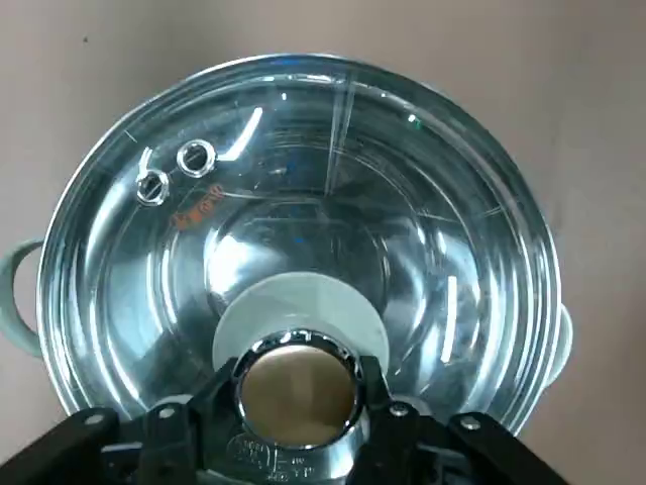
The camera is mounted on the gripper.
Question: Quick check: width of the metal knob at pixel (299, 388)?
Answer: approximately 3.8 centimetres

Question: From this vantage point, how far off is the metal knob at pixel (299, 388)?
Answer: approximately 13.0 centimetres

